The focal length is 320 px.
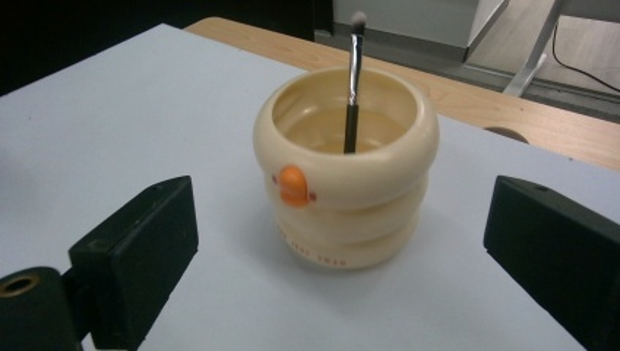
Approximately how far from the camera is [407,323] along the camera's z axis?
0.186 metres

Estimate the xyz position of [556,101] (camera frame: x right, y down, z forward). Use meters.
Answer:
(1.032, -0.307, 1.317)

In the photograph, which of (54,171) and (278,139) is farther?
(54,171)

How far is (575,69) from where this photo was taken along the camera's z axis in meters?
1.455

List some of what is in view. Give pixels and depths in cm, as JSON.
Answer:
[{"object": "small orange knob", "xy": [293, 185], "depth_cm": 14.9}]

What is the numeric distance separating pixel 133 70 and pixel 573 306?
1.630 feet

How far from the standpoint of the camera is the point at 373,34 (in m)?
1.763

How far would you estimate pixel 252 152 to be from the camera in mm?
298

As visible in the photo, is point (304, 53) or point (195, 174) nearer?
point (195, 174)

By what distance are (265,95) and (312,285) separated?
0.230 metres

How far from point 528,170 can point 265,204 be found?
21.3 centimetres

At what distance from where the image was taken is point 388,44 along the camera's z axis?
1.744 m

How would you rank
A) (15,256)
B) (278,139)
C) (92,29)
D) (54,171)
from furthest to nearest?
(92,29), (54,171), (15,256), (278,139)

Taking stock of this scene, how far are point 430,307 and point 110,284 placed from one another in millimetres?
182

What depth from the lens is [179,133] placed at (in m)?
0.330

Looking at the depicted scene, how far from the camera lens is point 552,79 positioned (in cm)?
142.0

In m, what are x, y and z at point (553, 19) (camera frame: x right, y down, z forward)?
(0.973, -0.620, 1.258)

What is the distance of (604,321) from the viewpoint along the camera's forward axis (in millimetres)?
64
